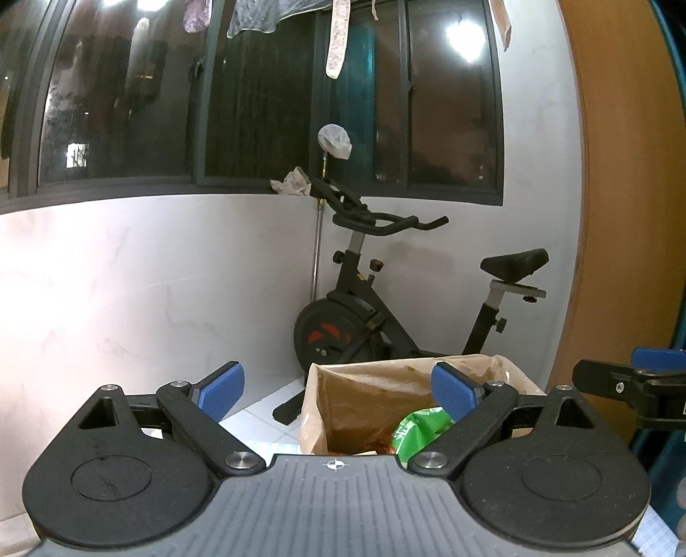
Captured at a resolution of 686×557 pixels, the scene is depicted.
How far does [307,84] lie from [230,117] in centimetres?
62.4

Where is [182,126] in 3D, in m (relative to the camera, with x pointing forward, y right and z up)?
(1.108, -0.639, 0.676)

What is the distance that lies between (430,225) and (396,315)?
0.483m

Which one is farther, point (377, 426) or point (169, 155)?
point (169, 155)

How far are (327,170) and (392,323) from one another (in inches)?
37.62

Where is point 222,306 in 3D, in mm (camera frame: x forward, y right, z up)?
(1261, -460, -73)

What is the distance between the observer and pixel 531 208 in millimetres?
1088

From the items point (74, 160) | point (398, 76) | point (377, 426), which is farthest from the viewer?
point (398, 76)

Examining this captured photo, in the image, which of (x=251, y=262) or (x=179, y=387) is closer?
(x=179, y=387)

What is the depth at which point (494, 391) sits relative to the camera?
8.8 cm

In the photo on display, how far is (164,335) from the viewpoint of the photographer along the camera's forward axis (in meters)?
1.043

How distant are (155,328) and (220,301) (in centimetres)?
30.4

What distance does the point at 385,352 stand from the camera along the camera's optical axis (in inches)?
52.04

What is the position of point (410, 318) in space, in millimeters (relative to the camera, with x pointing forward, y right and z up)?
(1512, 359, -143)

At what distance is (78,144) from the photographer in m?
0.775

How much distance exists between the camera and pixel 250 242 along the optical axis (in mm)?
1339

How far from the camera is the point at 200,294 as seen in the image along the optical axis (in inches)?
45.80

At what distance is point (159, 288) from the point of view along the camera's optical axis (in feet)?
3.318

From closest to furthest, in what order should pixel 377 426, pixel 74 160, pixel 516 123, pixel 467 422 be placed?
pixel 467 422, pixel 377 426, pixel 74 160, pixel 516 123

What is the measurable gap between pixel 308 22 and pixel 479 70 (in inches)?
43.73

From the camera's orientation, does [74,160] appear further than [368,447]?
Yes

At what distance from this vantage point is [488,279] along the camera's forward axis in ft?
4.098

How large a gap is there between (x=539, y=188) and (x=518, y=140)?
0.215 metres
